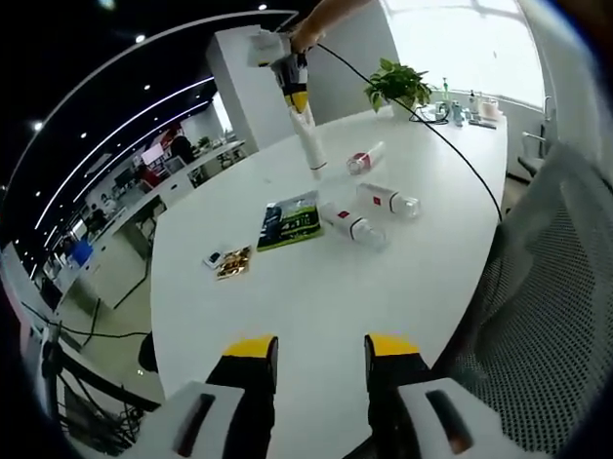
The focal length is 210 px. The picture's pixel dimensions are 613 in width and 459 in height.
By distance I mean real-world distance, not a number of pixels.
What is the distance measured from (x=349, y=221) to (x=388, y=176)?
20.9 cm

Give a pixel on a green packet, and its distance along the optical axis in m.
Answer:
(291, 220), 0.385 m

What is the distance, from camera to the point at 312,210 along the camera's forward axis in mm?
389

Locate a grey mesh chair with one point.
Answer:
[561,288]

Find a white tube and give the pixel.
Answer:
(309, 143)

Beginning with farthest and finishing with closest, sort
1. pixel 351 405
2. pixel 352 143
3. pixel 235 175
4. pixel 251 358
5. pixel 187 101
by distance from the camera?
pixel 187 101, pixel 235 175, pixel 352 143, pixel 351 405, pixel 251 358

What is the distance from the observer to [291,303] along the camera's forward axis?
24.1 centimetres

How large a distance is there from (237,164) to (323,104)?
2.658m

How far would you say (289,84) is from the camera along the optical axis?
33.9 centimetres

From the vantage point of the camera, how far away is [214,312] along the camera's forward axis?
10.40 inches

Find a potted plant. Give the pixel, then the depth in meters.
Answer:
(396, 84), 0.803 meters

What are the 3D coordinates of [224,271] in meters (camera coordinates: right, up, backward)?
(-0.144, -0.071, -0.333)

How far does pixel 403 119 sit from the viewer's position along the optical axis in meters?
0.933

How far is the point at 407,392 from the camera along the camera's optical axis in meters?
0.049

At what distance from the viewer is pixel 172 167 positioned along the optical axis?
3.120 m

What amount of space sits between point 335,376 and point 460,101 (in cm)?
239.5

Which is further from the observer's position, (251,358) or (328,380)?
(328,380)

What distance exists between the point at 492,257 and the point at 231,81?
3.037 meters

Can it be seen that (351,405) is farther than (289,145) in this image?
No

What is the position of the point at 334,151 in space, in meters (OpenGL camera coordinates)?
(0.093, 0.271, -0.673)

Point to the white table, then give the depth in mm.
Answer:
(287, 298), 249 mm

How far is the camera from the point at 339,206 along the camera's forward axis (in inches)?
15.04
